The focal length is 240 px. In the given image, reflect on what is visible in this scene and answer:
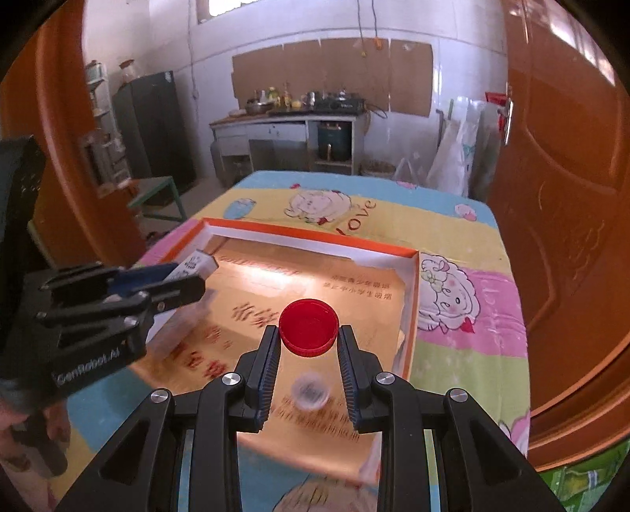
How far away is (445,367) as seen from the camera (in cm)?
18.1

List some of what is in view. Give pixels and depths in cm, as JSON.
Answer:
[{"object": "red cap", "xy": [308, 327], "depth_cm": 12.0}]

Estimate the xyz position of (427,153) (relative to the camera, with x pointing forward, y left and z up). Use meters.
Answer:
(1.632, -0.942, 0.938)

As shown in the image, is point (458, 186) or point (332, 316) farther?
point (458, 186)

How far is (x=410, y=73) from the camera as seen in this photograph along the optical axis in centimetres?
127.2

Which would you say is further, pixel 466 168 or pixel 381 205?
pixel 466 168

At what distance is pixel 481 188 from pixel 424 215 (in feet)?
4.082

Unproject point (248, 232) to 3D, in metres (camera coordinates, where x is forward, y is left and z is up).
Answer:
(0.316, 0.083, 0.051)

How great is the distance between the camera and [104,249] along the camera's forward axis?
264 millimetres

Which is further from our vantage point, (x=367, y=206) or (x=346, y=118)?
(x=346, y=118)

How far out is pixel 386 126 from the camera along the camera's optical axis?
1623 millimetres

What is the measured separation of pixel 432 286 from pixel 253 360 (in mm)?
229

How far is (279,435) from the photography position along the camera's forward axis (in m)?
0.153

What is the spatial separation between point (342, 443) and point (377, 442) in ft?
0.084

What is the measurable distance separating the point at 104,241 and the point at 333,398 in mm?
365

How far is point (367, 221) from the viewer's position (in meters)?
0.347

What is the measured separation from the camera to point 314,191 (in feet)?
1.409

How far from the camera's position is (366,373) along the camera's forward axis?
81mm
